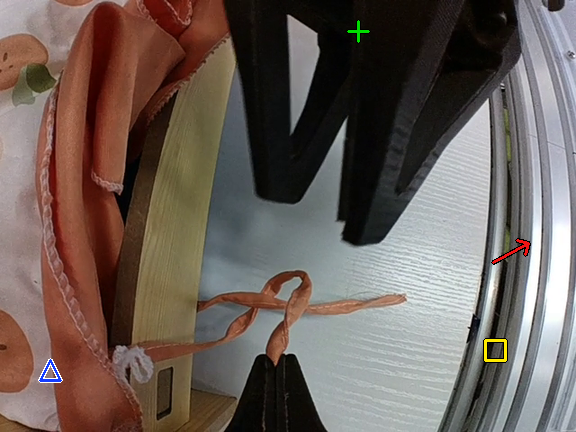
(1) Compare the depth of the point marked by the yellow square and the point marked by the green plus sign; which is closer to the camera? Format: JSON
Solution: {"result": "point marked by the green plus sign"}
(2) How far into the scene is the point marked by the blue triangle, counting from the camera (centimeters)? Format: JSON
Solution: {"result_cm": 7.8}
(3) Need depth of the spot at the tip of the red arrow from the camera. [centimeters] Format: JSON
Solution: {"result_cm": 15.6}
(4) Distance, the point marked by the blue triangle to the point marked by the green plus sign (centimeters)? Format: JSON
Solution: {"result_cm": 13.4}
